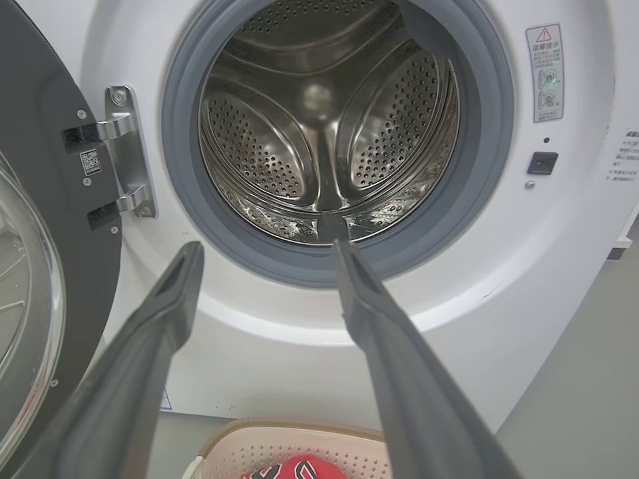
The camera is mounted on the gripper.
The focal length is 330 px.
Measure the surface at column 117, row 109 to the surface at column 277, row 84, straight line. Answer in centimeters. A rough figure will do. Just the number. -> 40
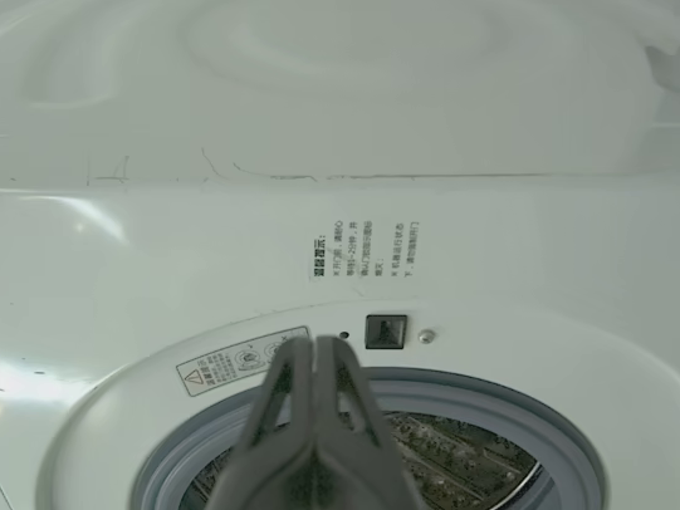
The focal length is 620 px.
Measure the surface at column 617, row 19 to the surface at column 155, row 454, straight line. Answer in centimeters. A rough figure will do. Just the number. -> 48
